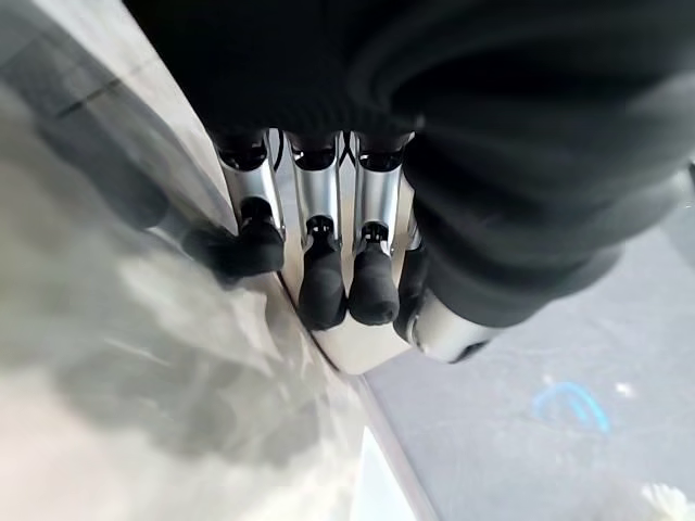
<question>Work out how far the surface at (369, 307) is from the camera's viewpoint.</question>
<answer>12.2 centimeters, roughly.</answer>
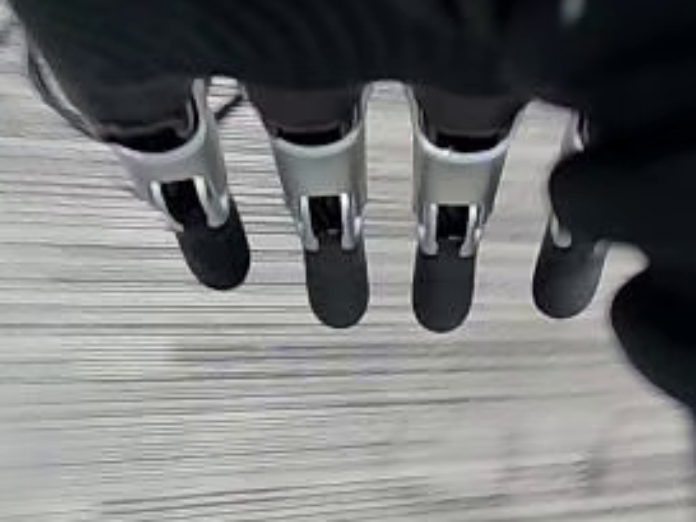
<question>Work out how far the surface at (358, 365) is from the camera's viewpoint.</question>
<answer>67.3 centimeters, roughly.</answer>
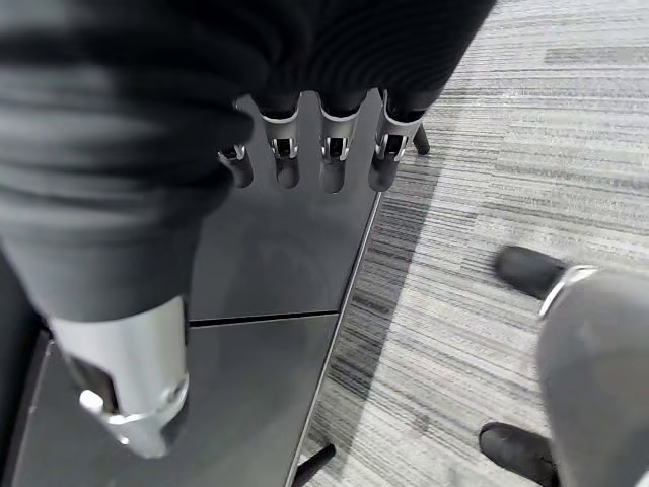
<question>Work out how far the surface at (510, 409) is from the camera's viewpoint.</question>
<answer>52.3 centimeters, roughly.</answer>
